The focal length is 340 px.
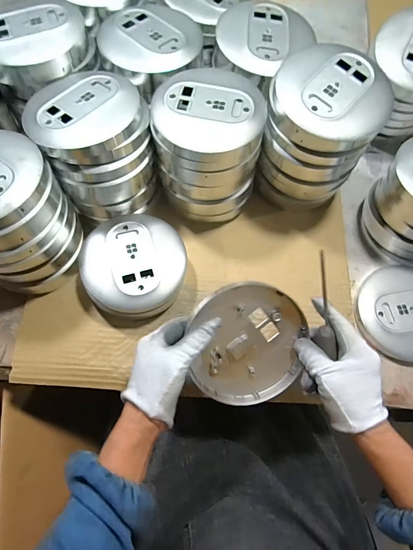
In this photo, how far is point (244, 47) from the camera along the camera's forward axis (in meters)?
0.451

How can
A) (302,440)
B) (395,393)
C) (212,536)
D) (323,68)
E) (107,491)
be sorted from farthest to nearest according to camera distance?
(302,440), (395,393), (323,68), (212,536), (107,491)

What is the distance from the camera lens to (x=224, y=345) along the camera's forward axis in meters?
0.377

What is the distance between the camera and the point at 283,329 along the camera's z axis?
38.4 cm

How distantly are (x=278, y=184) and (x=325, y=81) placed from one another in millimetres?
134

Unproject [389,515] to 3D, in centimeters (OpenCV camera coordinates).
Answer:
(17.4, 23.0, 31.5)

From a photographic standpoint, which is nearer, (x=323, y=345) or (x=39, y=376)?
(x=323, y=345)

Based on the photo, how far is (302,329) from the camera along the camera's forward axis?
0.375 m

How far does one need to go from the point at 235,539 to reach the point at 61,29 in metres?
0.613

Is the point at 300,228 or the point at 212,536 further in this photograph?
the point at 300,228

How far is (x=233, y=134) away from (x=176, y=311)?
0.235 metres

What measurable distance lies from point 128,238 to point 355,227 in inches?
13.57

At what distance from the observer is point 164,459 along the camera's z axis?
1.389 feet

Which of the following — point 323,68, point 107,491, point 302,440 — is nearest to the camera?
point 107,491

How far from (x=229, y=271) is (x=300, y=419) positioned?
255 millimetres

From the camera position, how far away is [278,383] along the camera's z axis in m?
0.386

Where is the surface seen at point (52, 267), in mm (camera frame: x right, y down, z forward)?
(-203, -10, 446)

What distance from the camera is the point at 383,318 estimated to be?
454mm

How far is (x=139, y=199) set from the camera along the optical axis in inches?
19.32

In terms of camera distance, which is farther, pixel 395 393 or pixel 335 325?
pixel 395 393

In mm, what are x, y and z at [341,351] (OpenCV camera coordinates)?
(142, 81, 356)

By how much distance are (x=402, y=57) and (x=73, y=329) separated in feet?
1.886

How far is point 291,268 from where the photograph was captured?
502 millimetres
